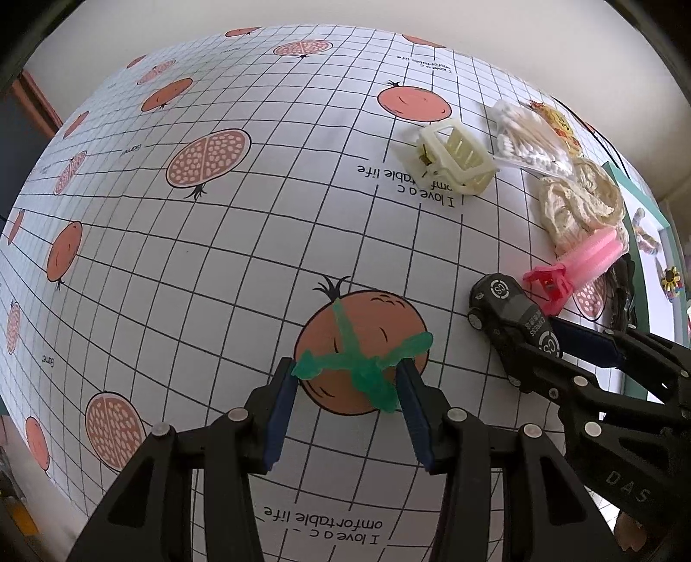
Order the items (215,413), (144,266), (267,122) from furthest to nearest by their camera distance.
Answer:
1. (267,122)
2. (144,266)
3. (215,413)

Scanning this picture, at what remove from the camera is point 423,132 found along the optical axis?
0.529 feet

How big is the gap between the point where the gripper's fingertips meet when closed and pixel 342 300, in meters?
0.035

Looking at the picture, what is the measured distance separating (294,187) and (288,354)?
0.105 meters

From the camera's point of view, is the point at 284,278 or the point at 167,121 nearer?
the point at 284,278

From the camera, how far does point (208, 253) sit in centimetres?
14.9

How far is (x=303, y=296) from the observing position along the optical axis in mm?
144

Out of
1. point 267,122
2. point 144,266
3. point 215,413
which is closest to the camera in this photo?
point 215,413

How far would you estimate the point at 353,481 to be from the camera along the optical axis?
11.8cm

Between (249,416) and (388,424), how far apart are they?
82 mm

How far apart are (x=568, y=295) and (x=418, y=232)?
112 millimetres

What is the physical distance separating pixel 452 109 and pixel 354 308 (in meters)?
0.214

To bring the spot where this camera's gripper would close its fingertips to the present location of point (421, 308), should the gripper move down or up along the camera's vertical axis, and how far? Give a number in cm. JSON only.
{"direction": "up", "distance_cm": 2.8}

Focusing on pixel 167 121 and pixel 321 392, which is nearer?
pixel 321 392

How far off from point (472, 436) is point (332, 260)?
0.375ft

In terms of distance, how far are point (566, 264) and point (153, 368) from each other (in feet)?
0.910

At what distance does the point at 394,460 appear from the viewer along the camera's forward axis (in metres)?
0.121

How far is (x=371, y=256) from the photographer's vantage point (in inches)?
5.91

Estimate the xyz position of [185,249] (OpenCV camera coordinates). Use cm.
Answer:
(-10.4, -3.0, 15.0)

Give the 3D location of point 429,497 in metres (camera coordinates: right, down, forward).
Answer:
(0.049, 0.116, 0.115)

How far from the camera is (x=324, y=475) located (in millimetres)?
119

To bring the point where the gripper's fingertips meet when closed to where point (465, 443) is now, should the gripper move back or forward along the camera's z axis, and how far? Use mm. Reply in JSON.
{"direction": "back", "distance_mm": 71}

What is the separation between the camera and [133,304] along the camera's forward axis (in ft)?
0.457

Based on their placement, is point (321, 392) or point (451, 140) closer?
point (321, 392)

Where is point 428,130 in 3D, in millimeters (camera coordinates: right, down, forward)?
(62, -122, 161)

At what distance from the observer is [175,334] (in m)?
0.136

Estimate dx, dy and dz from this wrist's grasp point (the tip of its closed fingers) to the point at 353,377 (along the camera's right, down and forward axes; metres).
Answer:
(0.005, 0.006, -0.002)
